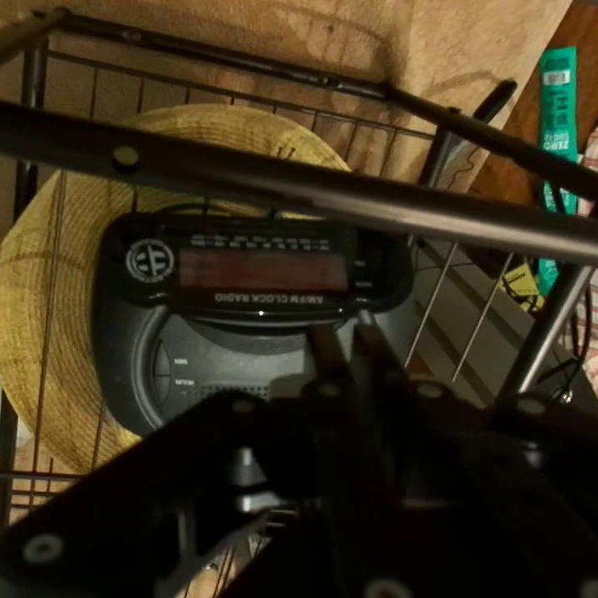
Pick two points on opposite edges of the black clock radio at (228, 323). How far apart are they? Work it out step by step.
Real size ≈ 13.7 cm
Edge pixels: (90, 323), (415, 323)
Size in the image = 415 - 90 = 325 px
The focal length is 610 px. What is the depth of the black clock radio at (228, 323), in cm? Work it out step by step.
Distance from the camera = focal length × real size / size in the image = 610 × 13.7 / 325 = 25.7 cm
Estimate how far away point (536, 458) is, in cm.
11.3
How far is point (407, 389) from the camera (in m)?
0.13
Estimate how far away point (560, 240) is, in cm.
19.2
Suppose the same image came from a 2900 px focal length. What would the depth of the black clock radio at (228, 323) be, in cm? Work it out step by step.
Distance from the camera = focal length × real size / size in the image = 2900 × 13.7 / 325 = 122.2 cm
